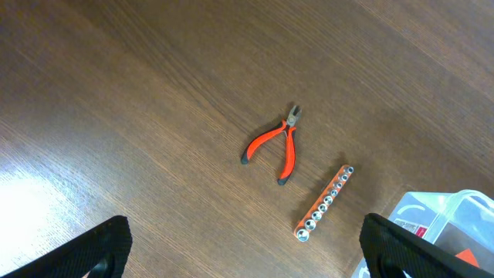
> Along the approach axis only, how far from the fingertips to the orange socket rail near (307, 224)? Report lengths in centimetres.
17.8 cm
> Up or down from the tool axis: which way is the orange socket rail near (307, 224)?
down
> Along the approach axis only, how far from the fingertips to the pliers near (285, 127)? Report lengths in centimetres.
25.2 cm
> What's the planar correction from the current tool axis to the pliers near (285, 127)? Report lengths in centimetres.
right 5.3 cm, down 6.6 cm
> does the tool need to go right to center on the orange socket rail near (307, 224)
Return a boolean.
true
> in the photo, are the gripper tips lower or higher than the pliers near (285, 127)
lower
